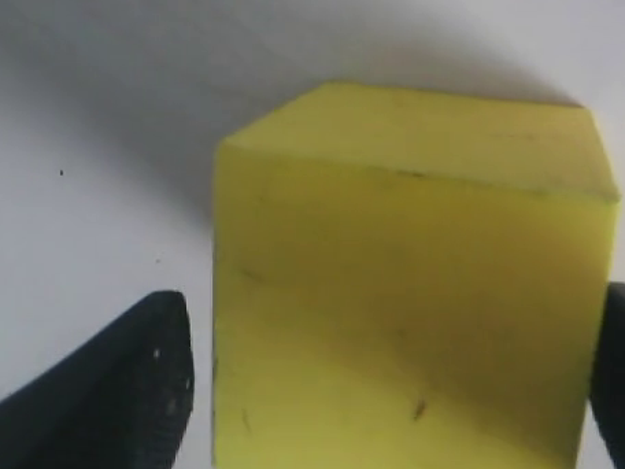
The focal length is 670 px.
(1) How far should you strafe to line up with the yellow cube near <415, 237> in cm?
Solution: 0.3 centimetres to the right, approximately.
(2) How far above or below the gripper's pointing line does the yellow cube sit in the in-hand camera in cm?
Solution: Estimate: 2.7 centimetres up.
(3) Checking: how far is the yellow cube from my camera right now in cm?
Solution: The camera is 9.9 centimetres from the yellow cube.
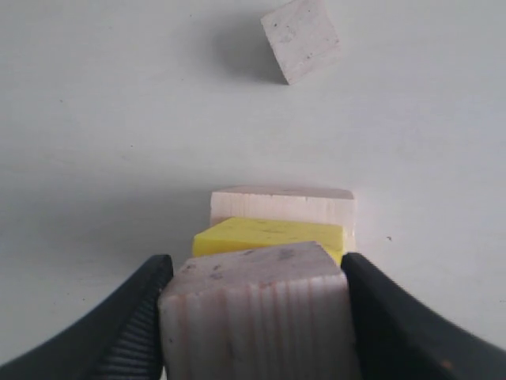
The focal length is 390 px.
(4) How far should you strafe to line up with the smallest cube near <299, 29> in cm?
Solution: 3.0 centimetres to the right, approximately.
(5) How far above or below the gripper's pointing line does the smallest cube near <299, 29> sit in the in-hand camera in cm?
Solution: Estimate: 7.3 centimetres up.
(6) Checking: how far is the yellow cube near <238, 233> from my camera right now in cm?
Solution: The camera is 17.1 centimetres from the yellow cube near <238, 233>.
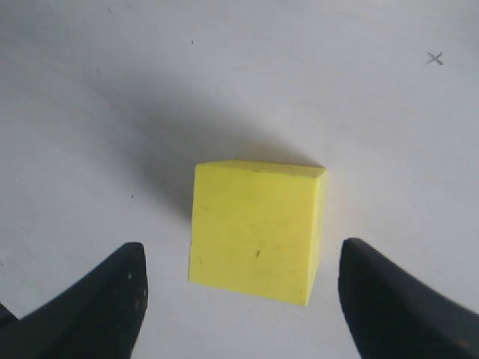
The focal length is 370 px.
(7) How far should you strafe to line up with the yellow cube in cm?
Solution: 0.8 centimetres to the right, approximately.
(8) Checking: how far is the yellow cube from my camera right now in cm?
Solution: The camera is 17.4 centimetres from the yellow cube.
